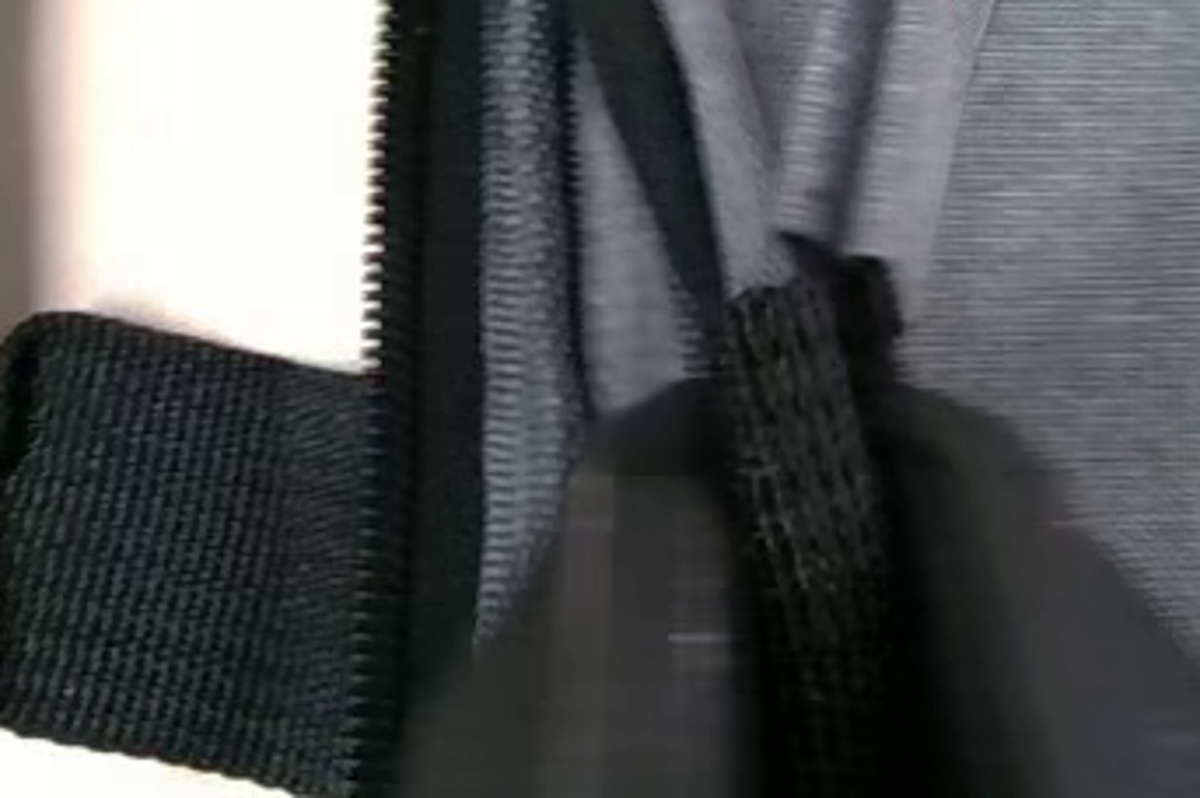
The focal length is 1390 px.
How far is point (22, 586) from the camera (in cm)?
11.4
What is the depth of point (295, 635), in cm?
11.6
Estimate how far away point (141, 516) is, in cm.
11.7
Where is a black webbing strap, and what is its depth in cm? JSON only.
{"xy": [113, 526], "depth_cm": 11.6}
